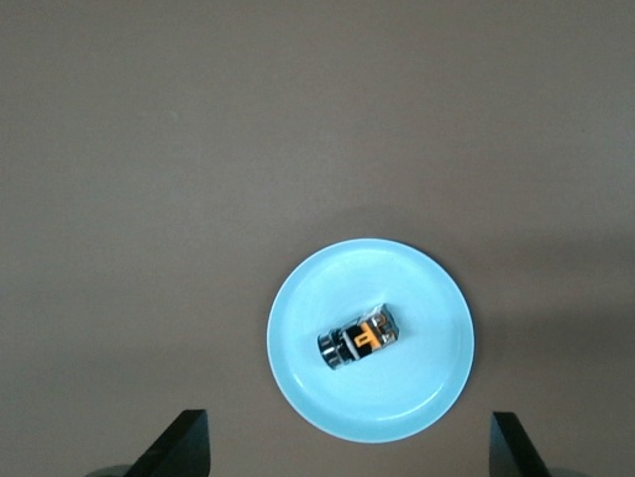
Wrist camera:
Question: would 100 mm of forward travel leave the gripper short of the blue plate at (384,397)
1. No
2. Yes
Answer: 2

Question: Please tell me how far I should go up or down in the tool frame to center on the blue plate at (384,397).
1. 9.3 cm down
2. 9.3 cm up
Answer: 1

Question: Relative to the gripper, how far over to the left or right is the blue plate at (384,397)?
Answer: 1.5 cm right.

